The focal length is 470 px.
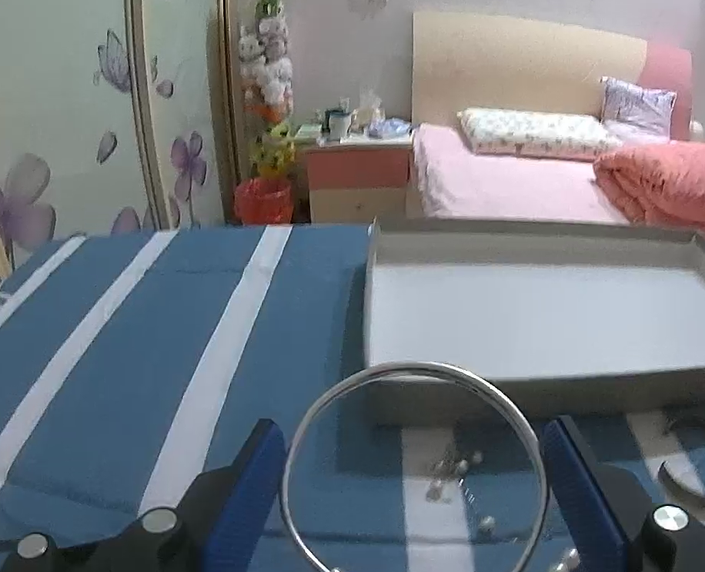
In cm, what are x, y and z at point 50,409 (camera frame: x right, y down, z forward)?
(-20.6, 7.8, 26.3)

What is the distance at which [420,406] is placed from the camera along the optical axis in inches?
9.23

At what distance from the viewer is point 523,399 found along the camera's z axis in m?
0.228

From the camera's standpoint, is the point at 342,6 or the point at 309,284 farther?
the point at 342,6

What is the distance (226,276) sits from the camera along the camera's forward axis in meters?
0.403

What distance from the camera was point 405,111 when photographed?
2.159 meters

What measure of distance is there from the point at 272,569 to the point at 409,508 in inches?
2.73

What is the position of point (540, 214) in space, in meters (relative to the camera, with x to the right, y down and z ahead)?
(0.530, -0.208, 1.262)

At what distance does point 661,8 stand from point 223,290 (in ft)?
8.420

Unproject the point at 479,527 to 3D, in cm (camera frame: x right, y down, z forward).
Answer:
(5.5, 10.9, 18.7)

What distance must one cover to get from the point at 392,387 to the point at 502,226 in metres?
0.230

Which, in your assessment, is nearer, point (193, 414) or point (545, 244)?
point (193, 414)

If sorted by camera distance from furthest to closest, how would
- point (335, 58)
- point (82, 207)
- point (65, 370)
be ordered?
1. point (335, 58)
2. point (82, 207)
3. point (65, 370)

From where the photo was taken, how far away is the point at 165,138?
1.531 meters

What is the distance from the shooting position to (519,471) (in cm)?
21.2

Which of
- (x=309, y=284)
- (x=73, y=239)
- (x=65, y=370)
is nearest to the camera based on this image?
(x=65, y=370)

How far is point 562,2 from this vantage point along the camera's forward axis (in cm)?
181.0

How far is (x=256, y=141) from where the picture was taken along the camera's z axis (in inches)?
83.41

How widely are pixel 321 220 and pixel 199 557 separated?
2054 mm

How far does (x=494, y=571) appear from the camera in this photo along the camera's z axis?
16.7 cm

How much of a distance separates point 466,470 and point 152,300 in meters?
0.285

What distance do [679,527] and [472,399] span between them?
0.174m

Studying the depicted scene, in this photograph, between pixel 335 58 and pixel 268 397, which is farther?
pixel 335 58
